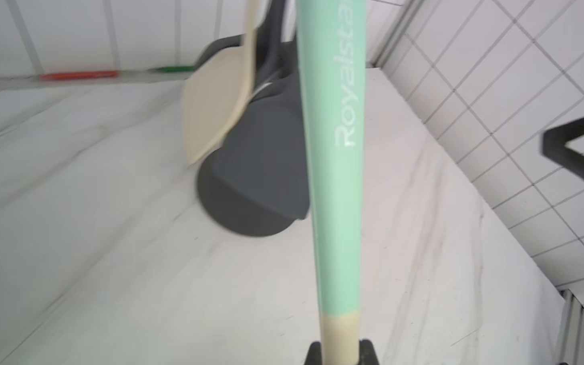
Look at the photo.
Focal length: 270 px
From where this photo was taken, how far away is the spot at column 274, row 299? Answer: Roughly 31 cm.
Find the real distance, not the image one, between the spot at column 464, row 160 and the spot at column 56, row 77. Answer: Roughly 74 cm.
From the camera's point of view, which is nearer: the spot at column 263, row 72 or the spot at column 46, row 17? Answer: The spot at column 263, row 72.
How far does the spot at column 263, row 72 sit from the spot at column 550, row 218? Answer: Roughly 64 cm.
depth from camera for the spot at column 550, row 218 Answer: Roughly 48 cm.
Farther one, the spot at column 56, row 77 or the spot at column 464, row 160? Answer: The spot at column 464, row 160.
